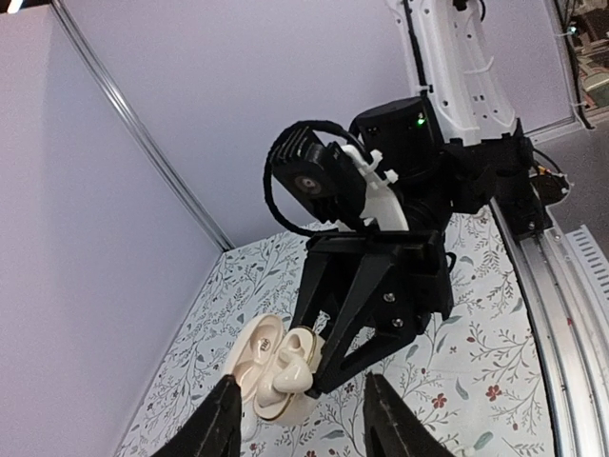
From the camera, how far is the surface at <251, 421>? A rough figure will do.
0.40 m, roughly.
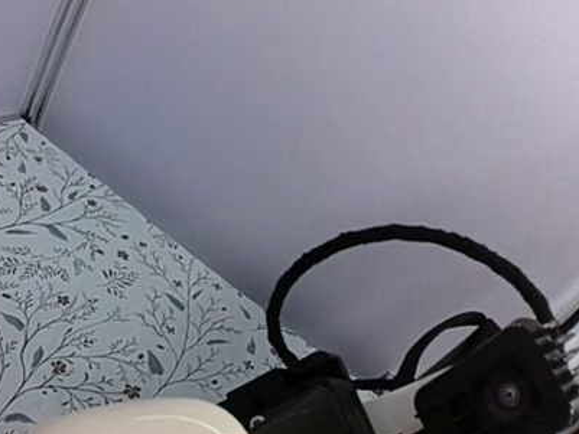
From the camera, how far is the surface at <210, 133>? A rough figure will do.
0.70 m, roughly.
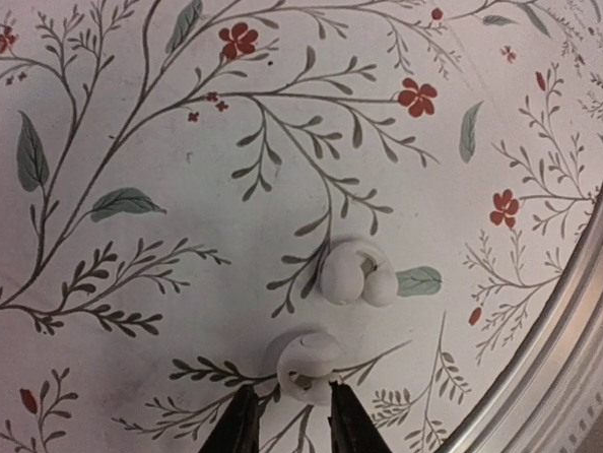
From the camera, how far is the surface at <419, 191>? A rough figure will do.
0.13 m, roughly.
